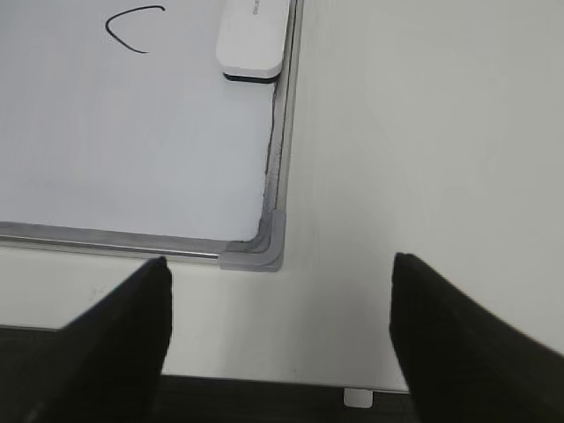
Q: Check which of the spot at column 415, row 353 and the spot at column 78, row 25 is farther from the camera.
A: the spot at column 78, row 25
Q: Is the camera more than 20 centimeters away from the spot at column 86, row 51? (yes/no)
A: yes
Q: What's the camera depth reading for the spot at column 450, row 129?
A: 39.7 centimeters
Q: What distance separates the spot at column 168, row 176 from the camera?
A: 35.9 centimeters
Q: In terms of distance from the camera, does the spot at column 211, row 285 exceed the spot at column 33, row 23? (yes/no)
A: no
